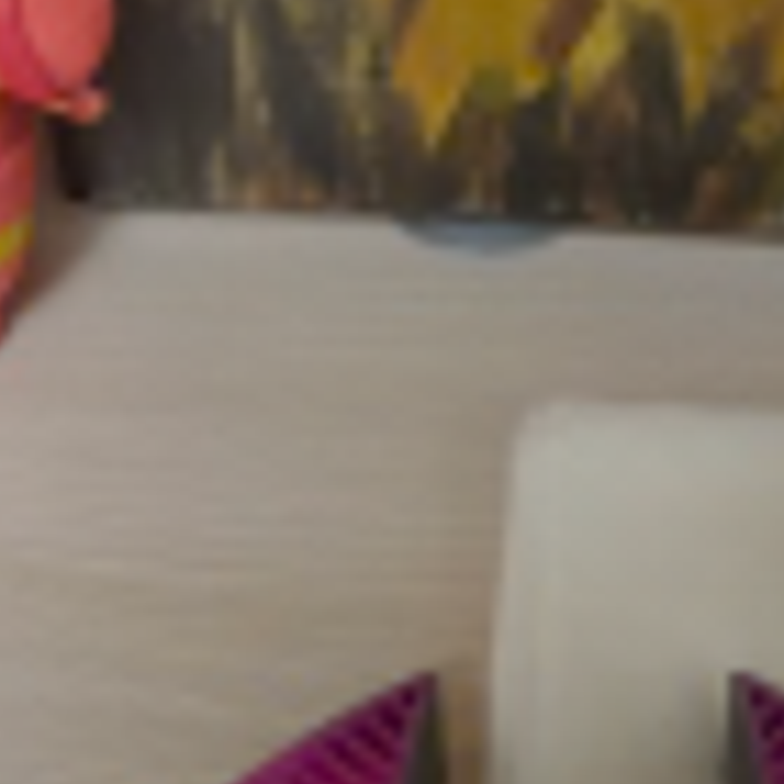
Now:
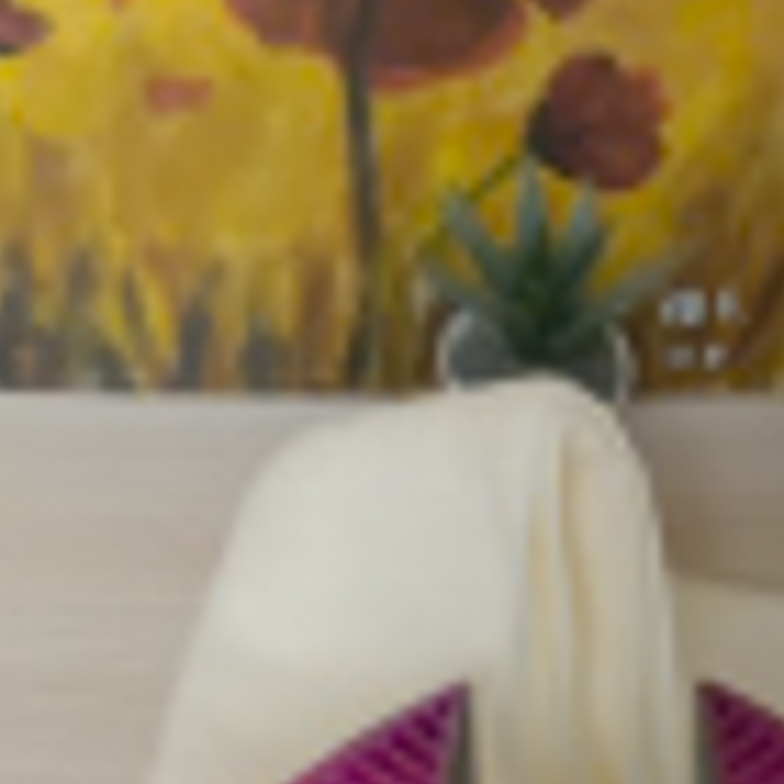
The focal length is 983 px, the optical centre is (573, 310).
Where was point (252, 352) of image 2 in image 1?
out of view
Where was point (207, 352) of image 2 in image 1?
out of view
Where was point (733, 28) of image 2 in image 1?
out of view
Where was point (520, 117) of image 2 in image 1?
out of view
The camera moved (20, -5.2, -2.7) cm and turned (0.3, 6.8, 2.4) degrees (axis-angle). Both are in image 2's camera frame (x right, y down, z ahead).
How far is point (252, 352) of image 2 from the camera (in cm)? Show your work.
In image 1: out of view, so can't triangulate
Depth ≈ 32.7 cm
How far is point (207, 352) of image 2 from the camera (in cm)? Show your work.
In image 1: out of view, so can't triangulate
Depth ≈ 32.4 cm
